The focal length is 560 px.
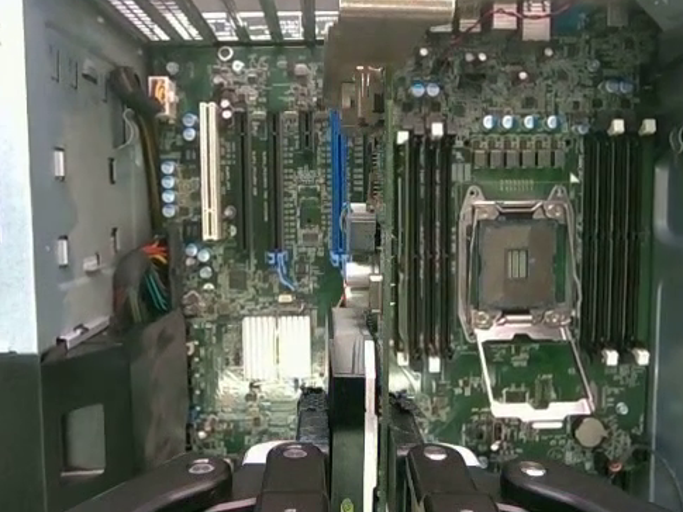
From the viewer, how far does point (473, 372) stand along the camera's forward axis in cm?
37.2

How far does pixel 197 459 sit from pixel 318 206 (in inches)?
10.49

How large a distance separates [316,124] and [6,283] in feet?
0.670

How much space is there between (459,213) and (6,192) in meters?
0.256

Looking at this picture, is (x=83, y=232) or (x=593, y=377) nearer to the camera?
(x=83, y=232)

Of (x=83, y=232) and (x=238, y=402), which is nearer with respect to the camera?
(x=83, y=232)

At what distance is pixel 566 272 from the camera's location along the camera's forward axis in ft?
1.203

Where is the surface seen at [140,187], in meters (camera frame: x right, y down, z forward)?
(-0.124, -0.042, 0.336)

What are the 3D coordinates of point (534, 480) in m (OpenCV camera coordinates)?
(0.033, 0.039, 0.097)

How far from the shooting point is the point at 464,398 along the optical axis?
37.4 cm

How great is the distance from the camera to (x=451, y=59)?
348mm

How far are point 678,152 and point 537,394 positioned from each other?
178mm

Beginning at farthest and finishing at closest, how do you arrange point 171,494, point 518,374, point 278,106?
point 518,374
point 278,106
point 171,494

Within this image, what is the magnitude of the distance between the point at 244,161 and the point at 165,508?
28.4 cm

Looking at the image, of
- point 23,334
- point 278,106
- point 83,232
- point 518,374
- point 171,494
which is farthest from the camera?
point 518,374

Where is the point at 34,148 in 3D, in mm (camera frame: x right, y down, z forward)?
(-121, -43, 214)

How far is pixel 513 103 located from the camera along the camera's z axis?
35.6 centimetres

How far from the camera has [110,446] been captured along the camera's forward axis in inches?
9.67

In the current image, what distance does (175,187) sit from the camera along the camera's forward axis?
1.149ft

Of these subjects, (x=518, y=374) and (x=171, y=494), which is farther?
(x=518, y=374)

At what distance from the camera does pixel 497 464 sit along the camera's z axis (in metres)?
0.379

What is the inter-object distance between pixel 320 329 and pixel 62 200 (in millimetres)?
181

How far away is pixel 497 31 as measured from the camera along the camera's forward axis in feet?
1.084
